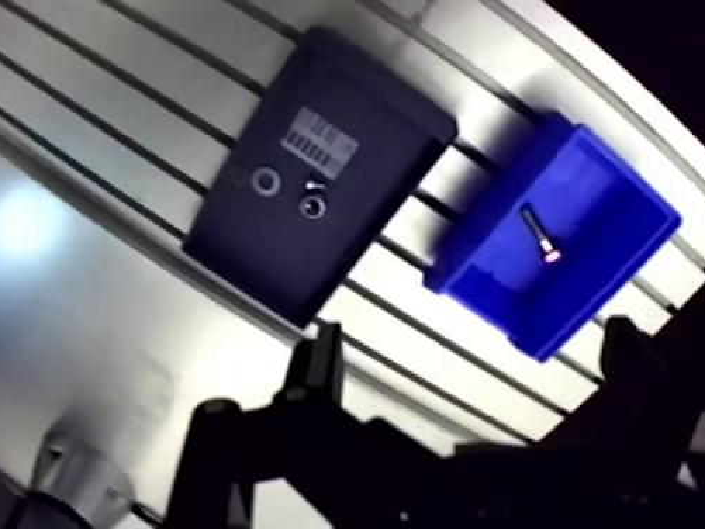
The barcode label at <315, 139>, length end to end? Probably 5.0 centimetres.
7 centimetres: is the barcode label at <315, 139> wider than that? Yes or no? no
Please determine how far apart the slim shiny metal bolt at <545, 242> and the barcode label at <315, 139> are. Looks like 19.3 centimetres.
